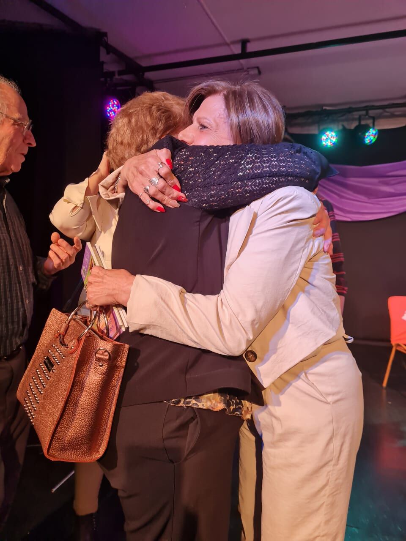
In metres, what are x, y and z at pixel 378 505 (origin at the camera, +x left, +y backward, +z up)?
(-1.01, -2.03, -1.35)

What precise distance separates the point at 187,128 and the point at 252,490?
4.17 feet

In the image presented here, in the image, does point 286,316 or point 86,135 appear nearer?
point 286,316

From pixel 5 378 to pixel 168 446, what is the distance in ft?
3.46

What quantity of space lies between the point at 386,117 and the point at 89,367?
6049mm

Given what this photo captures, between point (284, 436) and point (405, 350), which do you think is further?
point (405, 350)

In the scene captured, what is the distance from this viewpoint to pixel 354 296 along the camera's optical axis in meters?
5.69

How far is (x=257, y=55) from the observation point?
3.53m

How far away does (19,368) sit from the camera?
5.23ft

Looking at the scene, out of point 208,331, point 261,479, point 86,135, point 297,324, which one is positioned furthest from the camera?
point 86,135

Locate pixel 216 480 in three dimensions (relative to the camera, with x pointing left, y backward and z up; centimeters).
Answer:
(-3, -88, -52)

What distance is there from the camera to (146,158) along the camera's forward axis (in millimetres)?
914

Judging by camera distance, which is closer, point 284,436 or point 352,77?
point 284,436

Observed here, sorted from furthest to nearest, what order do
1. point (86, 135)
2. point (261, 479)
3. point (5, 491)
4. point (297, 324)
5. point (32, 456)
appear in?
point (86, 135), point (32, 456), point (5, 491), point (261, 479), point (297, 324)

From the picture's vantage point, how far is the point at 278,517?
1.02m

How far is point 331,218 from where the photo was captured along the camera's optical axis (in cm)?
246

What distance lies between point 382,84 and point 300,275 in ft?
15.4

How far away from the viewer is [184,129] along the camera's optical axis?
1.12 metres

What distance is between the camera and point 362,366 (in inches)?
177

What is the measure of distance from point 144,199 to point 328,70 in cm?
414

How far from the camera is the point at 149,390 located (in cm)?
83

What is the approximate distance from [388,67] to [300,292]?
4247mm

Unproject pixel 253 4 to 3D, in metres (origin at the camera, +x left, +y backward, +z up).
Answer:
(-0.42, -2.91, 2.20)
